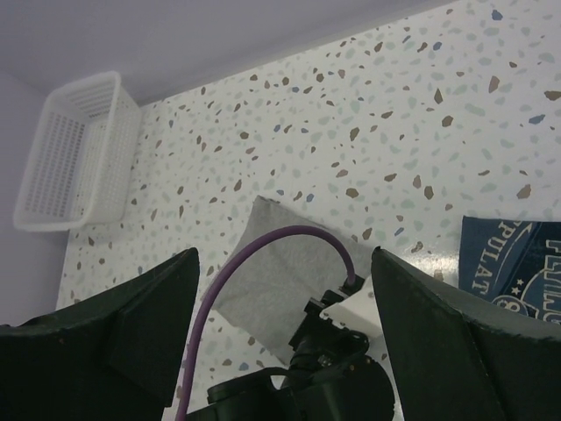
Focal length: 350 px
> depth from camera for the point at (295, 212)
Approx. 57.7cm
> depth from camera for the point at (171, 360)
Approx. 11.2cm
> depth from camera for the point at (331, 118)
Approx. 59.3cm
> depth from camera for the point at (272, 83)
Approx. 66.9cm
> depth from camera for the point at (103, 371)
Approx. 7.1cm
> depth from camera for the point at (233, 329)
Approx. 57.1cm
